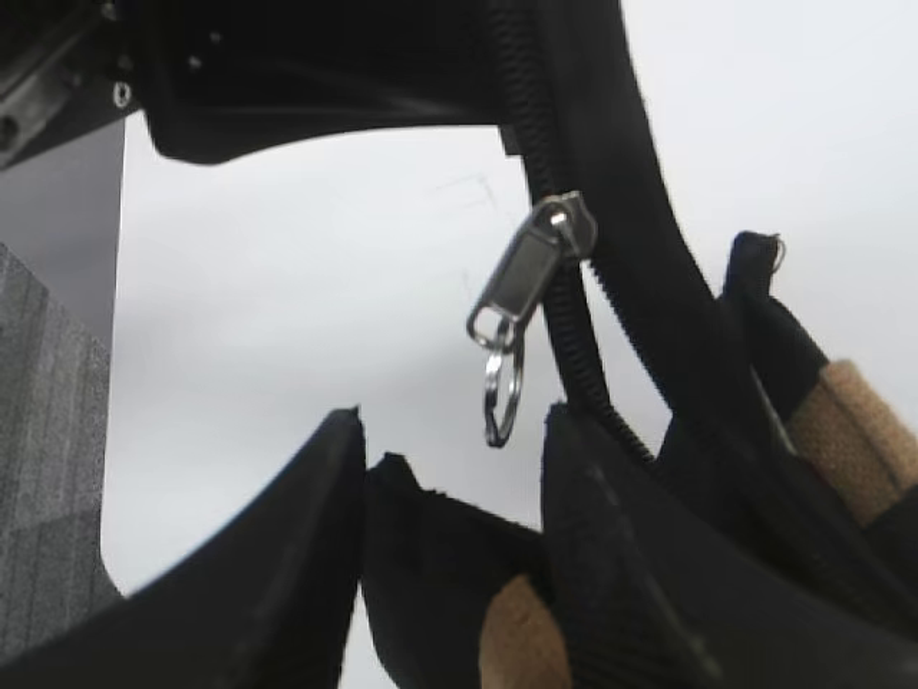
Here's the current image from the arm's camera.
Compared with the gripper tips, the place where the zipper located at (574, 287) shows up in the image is higher.
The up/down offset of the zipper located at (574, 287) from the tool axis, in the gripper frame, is 29 millimeters up.
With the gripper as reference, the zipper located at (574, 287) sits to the right.
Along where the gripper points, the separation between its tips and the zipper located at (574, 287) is 8 millimeters.
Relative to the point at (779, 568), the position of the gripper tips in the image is higher.
